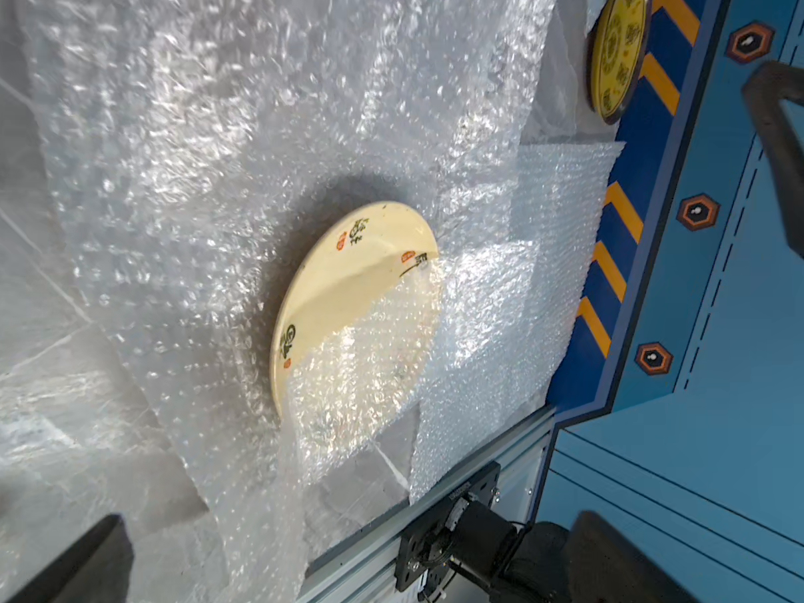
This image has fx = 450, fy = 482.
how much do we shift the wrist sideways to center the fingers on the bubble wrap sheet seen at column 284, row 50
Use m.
0.031 m left

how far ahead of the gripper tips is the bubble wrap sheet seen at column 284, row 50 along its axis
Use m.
About 0.165 m

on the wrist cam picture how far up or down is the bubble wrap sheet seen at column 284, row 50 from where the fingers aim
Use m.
0.085 m up

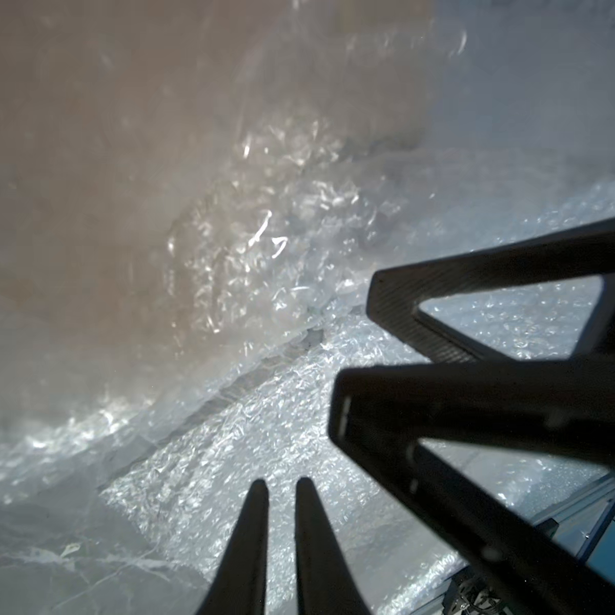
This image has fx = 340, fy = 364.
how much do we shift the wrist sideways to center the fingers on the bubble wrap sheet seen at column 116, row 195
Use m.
0.054 m left

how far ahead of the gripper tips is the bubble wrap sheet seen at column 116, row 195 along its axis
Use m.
About 0.050 m

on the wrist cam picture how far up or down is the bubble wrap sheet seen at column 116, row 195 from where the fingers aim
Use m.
0.067 m up

